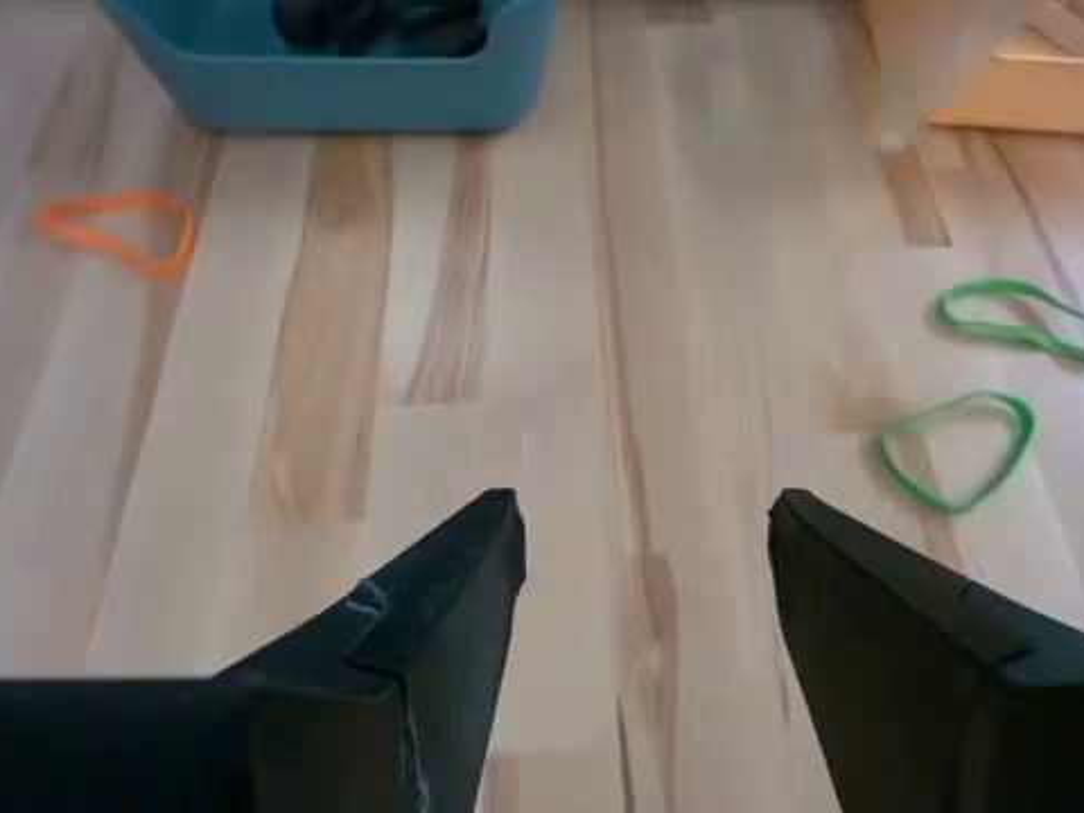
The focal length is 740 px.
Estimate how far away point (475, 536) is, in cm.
8.7
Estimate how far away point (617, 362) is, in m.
0.31
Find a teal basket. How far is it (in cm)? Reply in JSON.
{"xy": [242, 86], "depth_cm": 32.8}
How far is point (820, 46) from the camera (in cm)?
41.9
